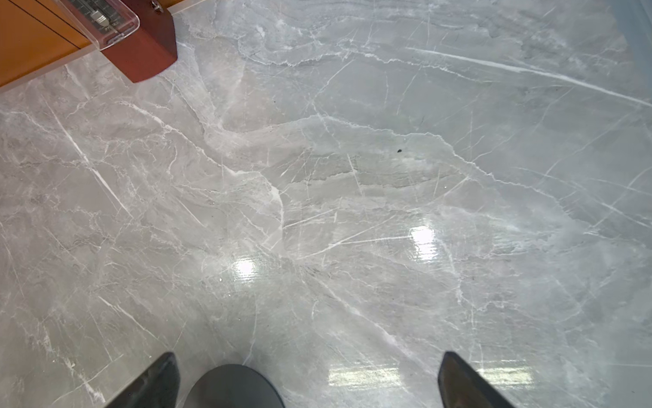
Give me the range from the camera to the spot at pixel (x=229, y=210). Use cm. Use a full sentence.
The spot at pixel (x=229, y=210) lies at roughly 37.1cm from the camera.
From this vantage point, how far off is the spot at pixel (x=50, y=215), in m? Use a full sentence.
In this image, the depth of the spot at pixel (x=50, y=215) is roughly 0.460m.
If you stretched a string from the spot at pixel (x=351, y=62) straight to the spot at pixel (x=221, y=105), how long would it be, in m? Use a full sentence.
The spot at pixel (x=351, y=62) and the spot at pixel (x=221, y=105) sit about 0.191m from each other.
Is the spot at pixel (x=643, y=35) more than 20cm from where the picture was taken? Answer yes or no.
yes
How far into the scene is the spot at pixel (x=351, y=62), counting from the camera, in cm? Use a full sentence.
Seen from the camera, the spot at pixel (x=351, y=62) lies at a depth of 36.8cm.
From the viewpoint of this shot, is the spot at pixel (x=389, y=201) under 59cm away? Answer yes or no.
yes
